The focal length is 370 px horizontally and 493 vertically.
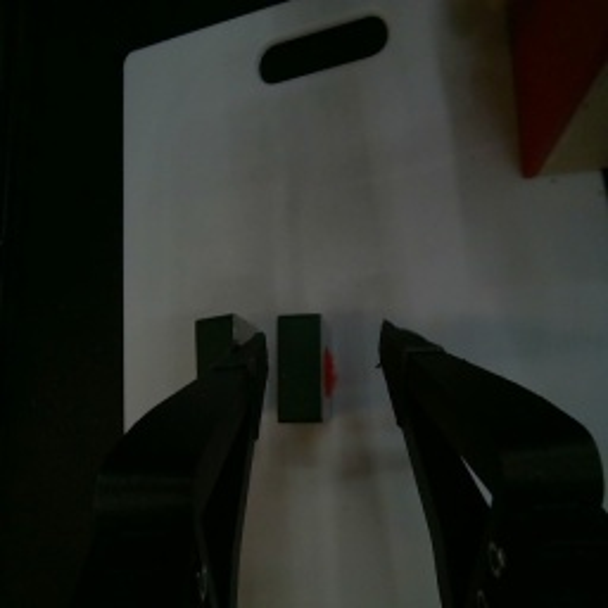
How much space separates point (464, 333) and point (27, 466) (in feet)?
0.87

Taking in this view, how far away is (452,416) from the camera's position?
89mm

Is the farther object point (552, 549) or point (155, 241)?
point (155, 241)

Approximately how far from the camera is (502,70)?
20.4cm

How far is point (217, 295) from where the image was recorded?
0.713 ft

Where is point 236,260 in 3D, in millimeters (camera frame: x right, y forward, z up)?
(-41, 219, 20)

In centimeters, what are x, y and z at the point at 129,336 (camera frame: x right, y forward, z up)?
(-10.9, 22.7, -1.4)

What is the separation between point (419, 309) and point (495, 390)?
10.8 centimetres

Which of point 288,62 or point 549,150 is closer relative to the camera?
point 549,150

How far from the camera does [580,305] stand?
18.1cm

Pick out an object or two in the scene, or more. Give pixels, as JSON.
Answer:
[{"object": "sushi", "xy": [290, 369]}]

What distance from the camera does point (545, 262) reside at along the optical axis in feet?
0.61

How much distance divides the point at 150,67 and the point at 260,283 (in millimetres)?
145

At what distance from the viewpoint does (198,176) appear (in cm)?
23.4

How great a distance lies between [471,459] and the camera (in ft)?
0.27

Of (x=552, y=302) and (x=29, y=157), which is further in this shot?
(x=29, y=157)

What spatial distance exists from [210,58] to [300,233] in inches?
4.47

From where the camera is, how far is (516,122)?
0.20m
